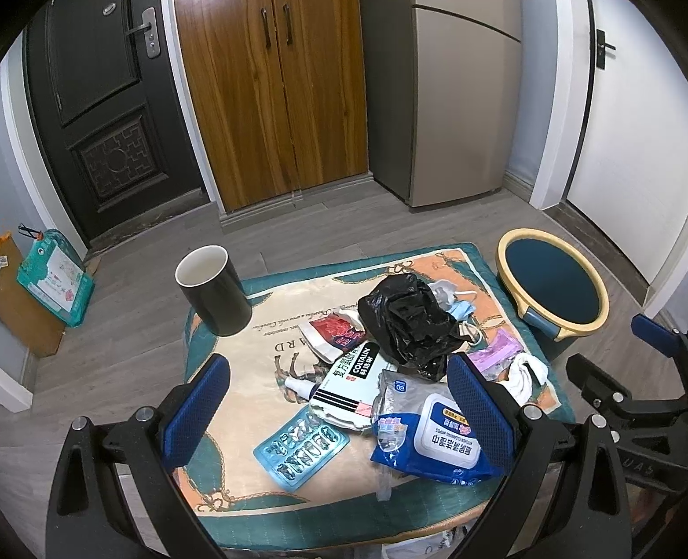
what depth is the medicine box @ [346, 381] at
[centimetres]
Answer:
27.4 centimetres.
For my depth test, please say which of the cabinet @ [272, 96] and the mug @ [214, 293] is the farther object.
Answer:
The cabinet.
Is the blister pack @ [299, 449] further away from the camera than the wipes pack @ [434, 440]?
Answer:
Yes.
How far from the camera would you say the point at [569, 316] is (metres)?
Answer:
0.438 metres.
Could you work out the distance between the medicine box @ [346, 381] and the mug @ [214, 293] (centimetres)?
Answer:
19.6 centimetres.
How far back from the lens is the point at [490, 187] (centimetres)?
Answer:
104.2 centimetres.
